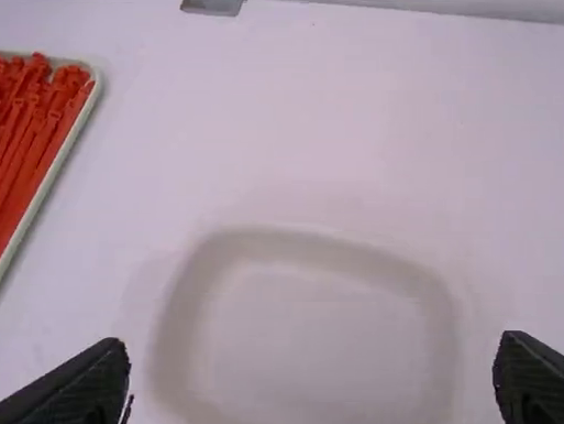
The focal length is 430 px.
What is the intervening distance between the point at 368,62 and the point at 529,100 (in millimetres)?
146

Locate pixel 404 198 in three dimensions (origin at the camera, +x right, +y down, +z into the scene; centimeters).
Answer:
(9.5, -1.0, 33.2)

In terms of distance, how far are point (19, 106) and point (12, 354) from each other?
216 millimetres

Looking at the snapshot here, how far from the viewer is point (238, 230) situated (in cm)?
33.6

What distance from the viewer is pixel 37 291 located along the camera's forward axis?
333 mm

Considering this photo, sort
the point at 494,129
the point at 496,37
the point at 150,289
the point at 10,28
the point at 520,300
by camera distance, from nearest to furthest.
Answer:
the point at 520,300, the point at 150,289, the point at 494,129, the point at 496,37, the point at 10,28

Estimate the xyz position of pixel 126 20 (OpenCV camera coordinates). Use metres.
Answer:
(-0.162, -0.200, 0.455)

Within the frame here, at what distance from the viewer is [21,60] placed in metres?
0.42

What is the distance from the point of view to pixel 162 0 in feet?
1.52

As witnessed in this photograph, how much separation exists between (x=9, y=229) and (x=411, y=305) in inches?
12.28

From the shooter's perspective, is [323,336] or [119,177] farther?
[119,177]

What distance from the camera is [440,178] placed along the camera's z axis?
33.6 centimetres

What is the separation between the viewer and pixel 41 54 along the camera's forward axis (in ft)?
1.37

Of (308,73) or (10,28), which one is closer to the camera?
(308,73)

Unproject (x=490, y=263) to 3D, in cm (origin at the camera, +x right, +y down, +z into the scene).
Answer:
(15.1, 3.7, 30.2)

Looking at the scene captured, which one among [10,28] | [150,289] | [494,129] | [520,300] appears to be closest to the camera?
[520,300]

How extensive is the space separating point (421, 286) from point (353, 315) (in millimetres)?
53

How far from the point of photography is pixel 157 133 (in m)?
0.39

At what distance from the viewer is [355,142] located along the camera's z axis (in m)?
0.36

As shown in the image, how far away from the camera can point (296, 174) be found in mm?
352

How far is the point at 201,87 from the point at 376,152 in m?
0.17

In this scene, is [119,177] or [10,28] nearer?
[119,177]

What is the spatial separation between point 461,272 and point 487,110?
15.1 cm
